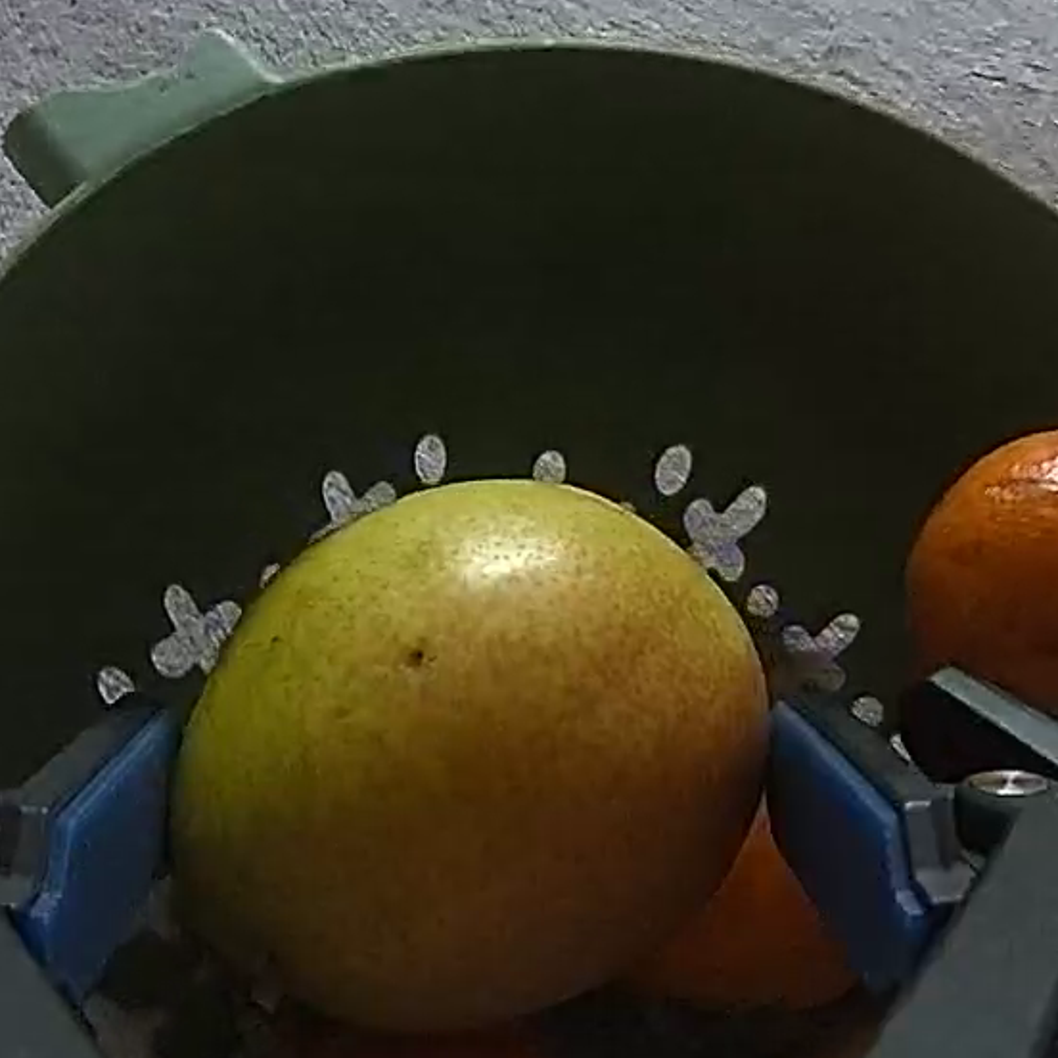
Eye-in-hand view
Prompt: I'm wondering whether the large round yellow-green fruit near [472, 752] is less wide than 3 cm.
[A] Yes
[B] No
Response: [B]

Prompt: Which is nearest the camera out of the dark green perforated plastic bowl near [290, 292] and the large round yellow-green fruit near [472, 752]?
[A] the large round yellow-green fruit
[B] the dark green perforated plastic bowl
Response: [A]

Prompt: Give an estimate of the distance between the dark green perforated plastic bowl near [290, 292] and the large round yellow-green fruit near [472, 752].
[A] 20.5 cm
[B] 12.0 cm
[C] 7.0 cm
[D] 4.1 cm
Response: [C]

